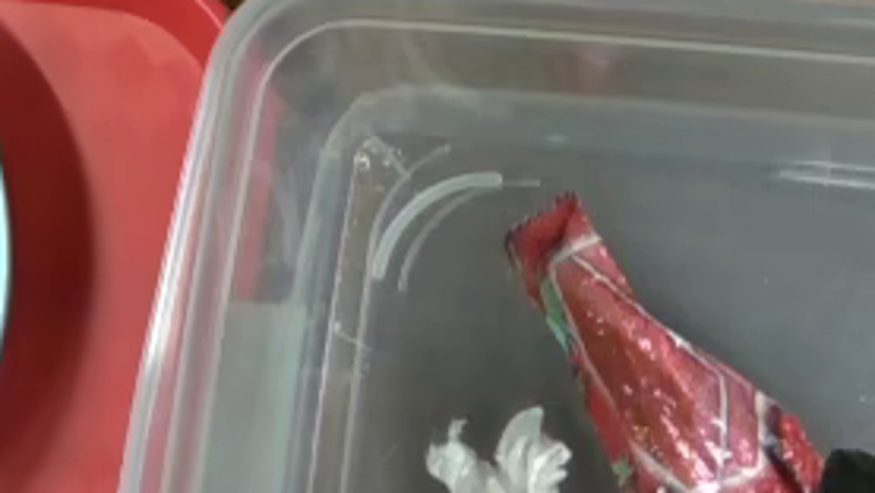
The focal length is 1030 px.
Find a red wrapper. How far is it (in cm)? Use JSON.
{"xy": [709, 450], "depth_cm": 21.3}
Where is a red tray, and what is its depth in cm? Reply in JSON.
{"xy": [83, 26], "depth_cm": 26.6}
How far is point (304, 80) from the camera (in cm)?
16.8
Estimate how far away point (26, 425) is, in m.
0.253
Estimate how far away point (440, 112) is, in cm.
24.3
